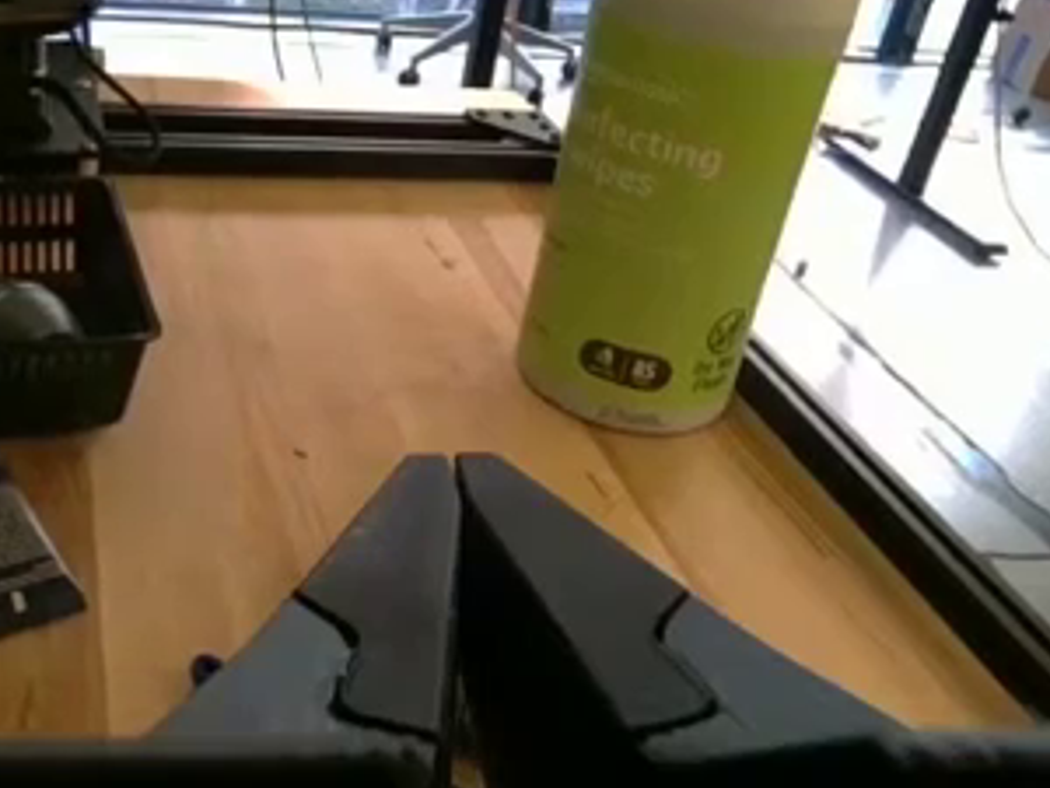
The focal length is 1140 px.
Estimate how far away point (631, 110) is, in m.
0.461
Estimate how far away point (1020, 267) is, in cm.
288.3
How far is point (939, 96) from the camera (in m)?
3.063
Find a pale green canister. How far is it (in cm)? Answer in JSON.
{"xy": [722, 22], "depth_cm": 43.1}
